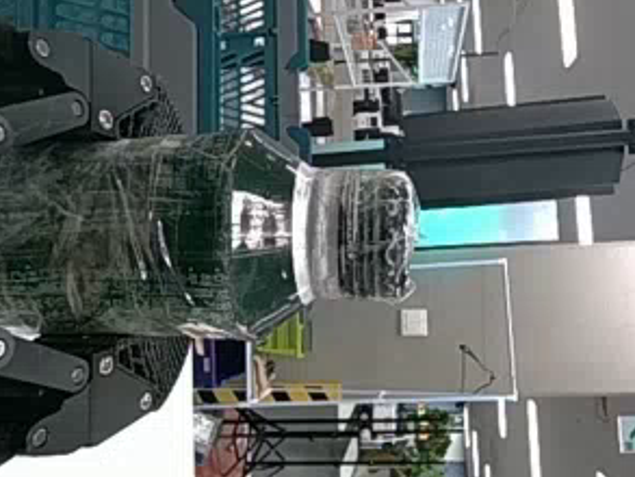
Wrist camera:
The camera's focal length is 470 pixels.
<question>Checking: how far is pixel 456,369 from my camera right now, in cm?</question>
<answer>roughly 212.7 cm</answer>
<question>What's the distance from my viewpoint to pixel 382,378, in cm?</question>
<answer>roughly 220.1 cm</answer>
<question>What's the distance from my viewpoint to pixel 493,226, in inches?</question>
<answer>roughly 85.5 in</answer>
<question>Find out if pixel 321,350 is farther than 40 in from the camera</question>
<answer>yep</answer>
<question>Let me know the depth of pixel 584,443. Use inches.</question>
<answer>roughly 140.4 in</answer>
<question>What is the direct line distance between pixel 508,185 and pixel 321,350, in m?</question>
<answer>roughly 1.203 m</answer>
